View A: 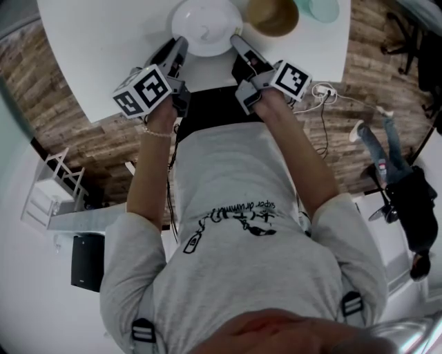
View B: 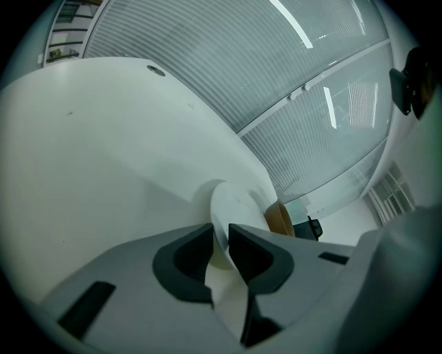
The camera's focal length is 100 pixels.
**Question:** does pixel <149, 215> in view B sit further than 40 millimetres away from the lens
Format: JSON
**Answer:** {"answer": true}

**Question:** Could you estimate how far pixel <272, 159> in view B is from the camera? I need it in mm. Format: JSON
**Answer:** {"answer_mm": 704}

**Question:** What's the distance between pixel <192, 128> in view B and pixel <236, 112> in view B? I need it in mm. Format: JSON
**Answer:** {"answer_mm": 389}

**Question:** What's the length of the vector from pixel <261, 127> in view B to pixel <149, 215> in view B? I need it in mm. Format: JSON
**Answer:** {"answer_mm": 628}

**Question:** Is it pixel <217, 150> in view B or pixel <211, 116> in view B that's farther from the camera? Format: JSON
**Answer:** {"answer": "pixel <211, 116> in view B"}

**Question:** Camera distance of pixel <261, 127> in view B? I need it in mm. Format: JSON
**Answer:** {"answer_mm": 542}

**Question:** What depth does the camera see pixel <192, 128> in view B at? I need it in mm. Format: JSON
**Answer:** {"answer_mm": 207}

